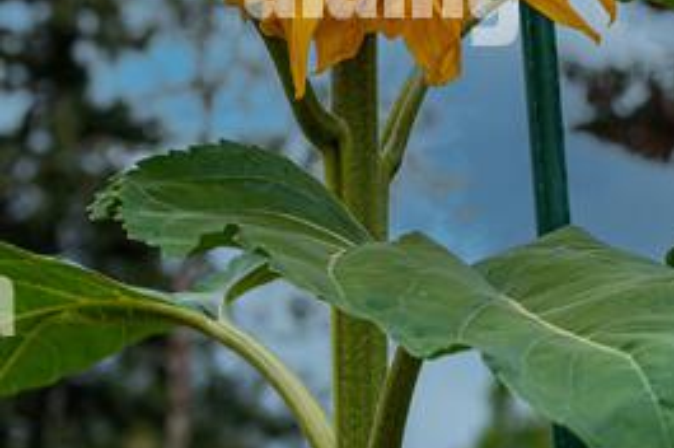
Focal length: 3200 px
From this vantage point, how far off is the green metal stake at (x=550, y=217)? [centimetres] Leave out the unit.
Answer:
165.8
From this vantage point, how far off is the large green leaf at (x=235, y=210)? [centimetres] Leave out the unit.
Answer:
143.7
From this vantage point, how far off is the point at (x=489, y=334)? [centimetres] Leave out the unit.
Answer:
131.4
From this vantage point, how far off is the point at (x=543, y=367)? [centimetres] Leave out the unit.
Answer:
128.8
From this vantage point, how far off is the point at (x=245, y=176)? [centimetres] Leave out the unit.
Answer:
146.0
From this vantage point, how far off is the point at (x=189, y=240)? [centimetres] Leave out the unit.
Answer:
135.9
